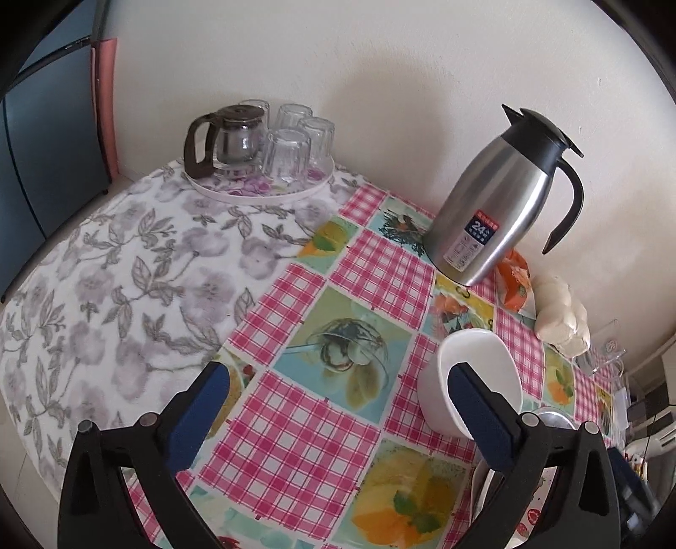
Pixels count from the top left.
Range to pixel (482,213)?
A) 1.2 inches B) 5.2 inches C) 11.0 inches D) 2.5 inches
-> C
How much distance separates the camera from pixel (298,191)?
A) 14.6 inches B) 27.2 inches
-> A
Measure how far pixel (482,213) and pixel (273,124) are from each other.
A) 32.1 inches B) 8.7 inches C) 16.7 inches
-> C
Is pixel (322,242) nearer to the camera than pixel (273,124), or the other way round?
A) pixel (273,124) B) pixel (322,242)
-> B
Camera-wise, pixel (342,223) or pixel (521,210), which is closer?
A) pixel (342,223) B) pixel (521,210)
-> B
